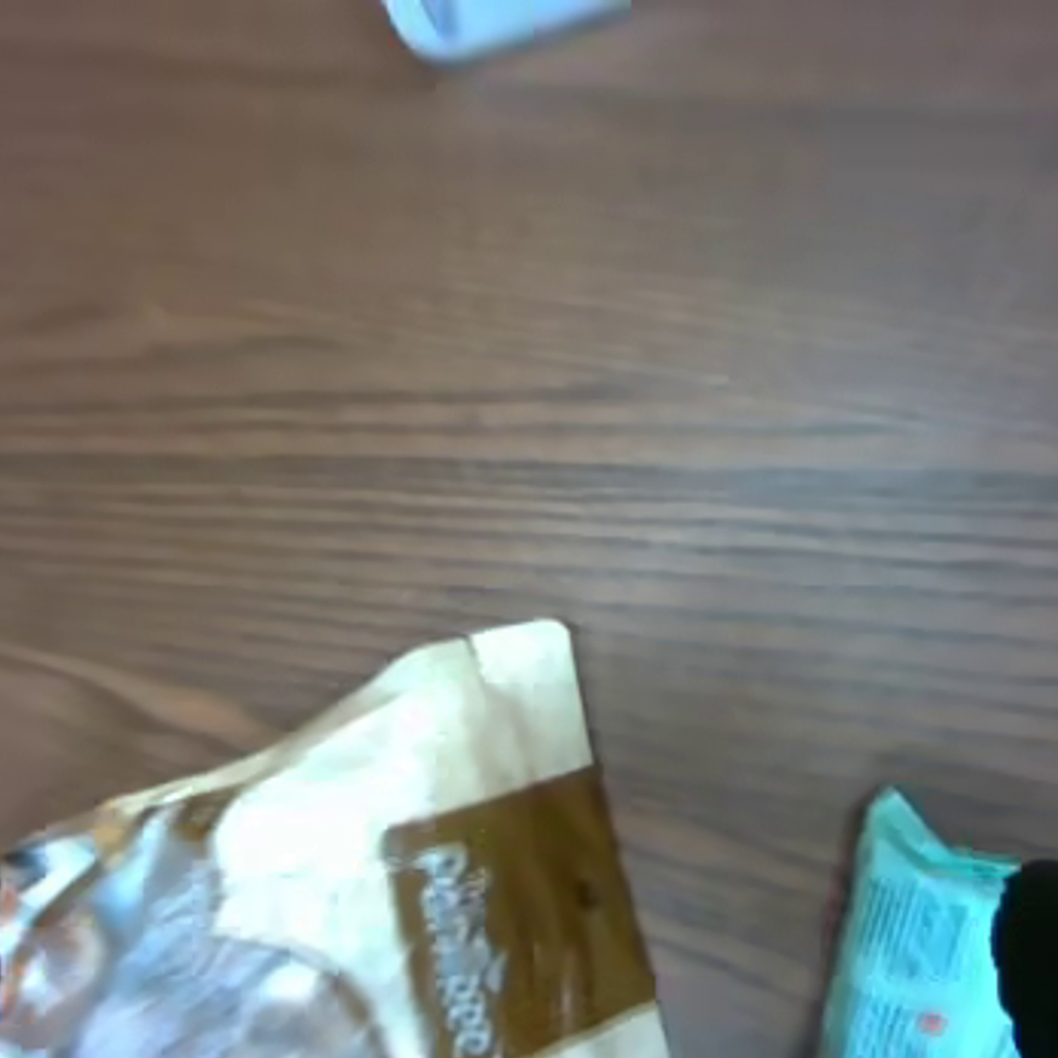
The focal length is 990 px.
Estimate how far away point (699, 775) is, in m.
0.28
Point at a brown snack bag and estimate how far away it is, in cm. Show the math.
Location: (321, 925)
Edges: (1, 859), (617, 859)
Apparent span = 617 - 1 = 616 px
True span ≈ 17.9 cm
Distance from the camera = focal length · true span / apparent span = 990 · 17.9 / 616 = 28.8 cm
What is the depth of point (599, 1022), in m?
0.27
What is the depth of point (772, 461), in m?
0.28
